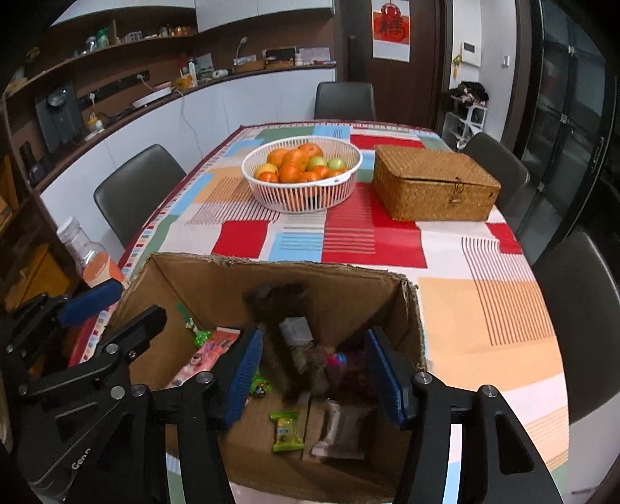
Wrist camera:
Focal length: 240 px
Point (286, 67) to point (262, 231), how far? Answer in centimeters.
Best guess: 166.3 centimeters.
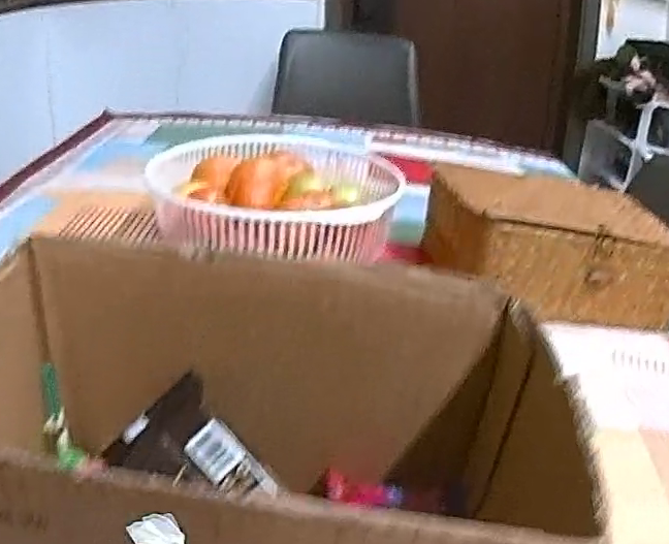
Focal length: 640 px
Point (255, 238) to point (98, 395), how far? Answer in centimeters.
Best guess: 25.4 centimeters.
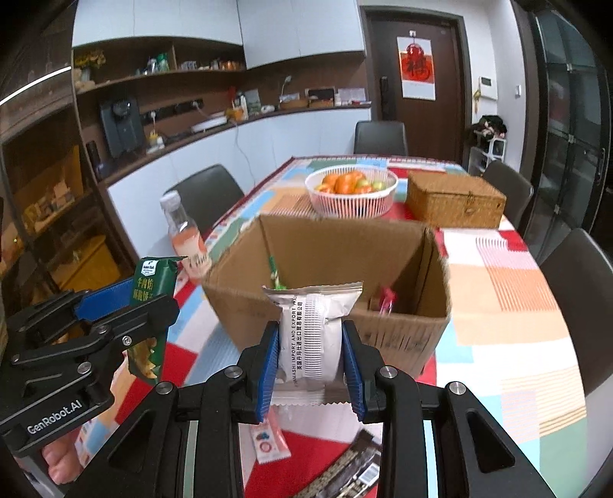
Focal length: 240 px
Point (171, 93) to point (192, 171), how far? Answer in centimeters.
Best guess: 81.9 centimeters.
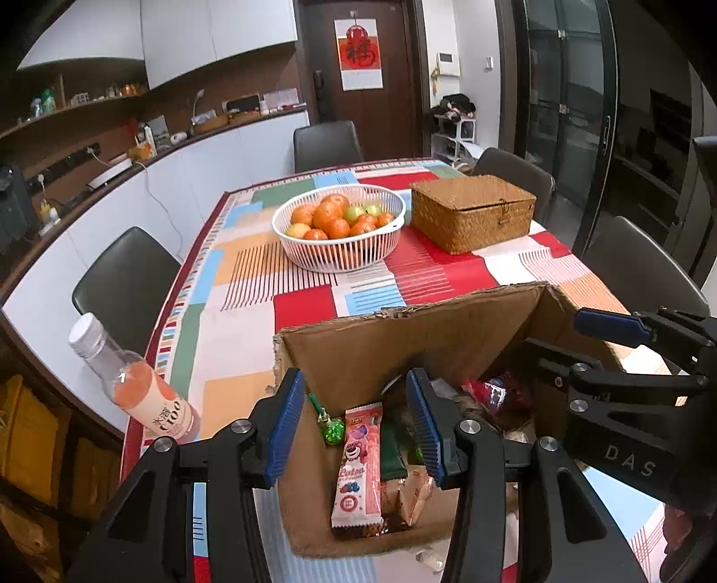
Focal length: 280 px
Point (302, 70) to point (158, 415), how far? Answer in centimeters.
Best guess: 216.6 centimeters.
